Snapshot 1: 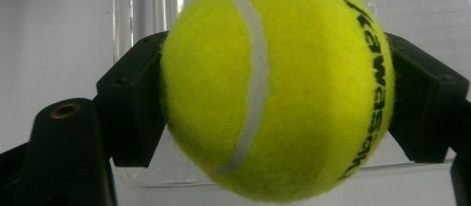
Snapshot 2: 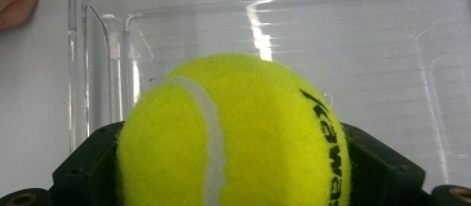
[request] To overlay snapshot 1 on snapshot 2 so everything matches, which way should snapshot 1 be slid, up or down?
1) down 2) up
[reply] 1
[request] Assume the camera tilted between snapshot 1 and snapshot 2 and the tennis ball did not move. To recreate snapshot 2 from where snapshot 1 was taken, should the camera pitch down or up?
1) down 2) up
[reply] 2
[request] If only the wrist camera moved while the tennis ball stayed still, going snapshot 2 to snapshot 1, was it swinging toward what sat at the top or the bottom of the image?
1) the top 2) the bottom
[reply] 2
